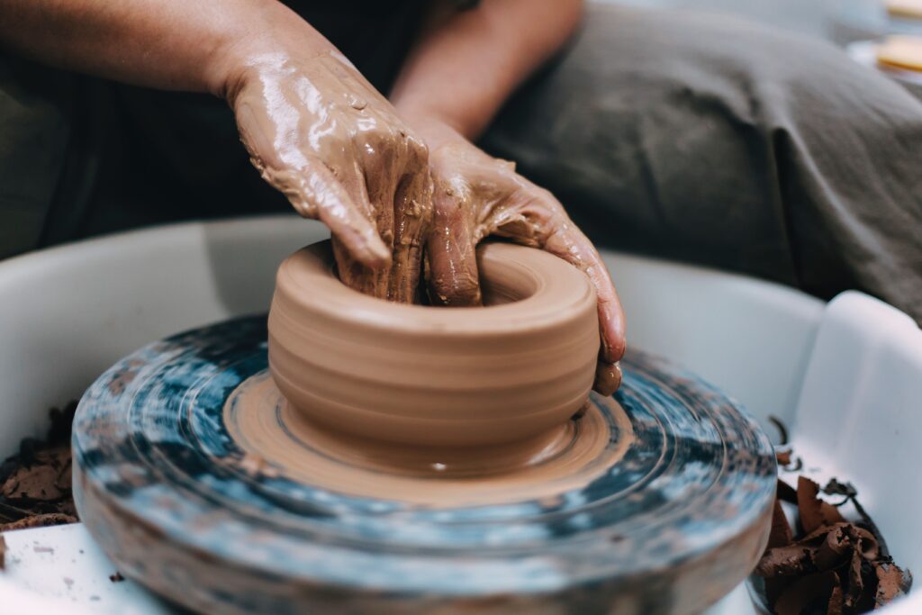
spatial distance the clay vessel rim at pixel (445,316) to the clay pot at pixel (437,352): 1.8 cm
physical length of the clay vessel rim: 15.0 cm
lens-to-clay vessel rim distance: 63.7 cm
